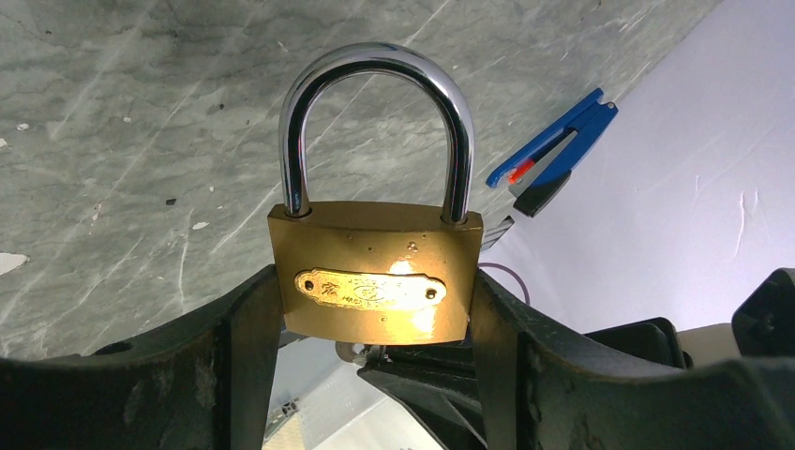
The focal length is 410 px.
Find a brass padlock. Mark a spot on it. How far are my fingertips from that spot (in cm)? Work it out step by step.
Where the fingertips would meet: pixel (379, 275), depth ≈ 14.9 cm
Brass padlock: pixel (376, 260), depth ≈ 12.4 cm
Forward = object depth − fingertip depth = 12.4 − 14.9 = -2.5 cm
Right of the fingertips ≈ 0.0 cm
Down from the fingertips ≈ -0.8 cm
Total distance = √(forward² + right² + down²) = √((-2.5)² + 0.0² + (-0.8)²) = 2.6 cm
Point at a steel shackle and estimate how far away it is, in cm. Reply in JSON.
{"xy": [373, 56], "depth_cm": 9.7}
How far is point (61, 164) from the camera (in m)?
0.145
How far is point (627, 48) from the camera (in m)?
0.387
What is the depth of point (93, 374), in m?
0.050
